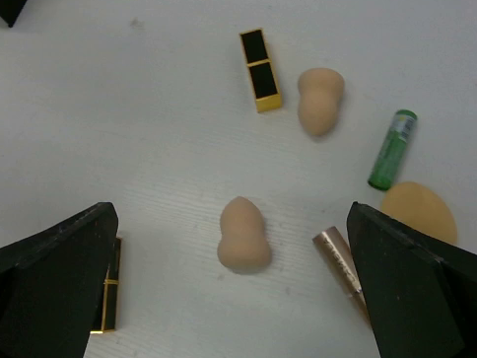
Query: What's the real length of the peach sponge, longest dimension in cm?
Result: ~5.4 centimetres
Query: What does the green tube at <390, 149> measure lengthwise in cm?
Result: ~6.8 centimetres
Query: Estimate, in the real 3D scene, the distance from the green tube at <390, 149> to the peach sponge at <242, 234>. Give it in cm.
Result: ~13.3 centimetres
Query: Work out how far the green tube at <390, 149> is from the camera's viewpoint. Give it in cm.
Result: ~30.2 centimetres
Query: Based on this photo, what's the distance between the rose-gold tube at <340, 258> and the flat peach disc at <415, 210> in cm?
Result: ~6.2 centimetres
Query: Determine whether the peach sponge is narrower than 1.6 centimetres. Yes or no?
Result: no
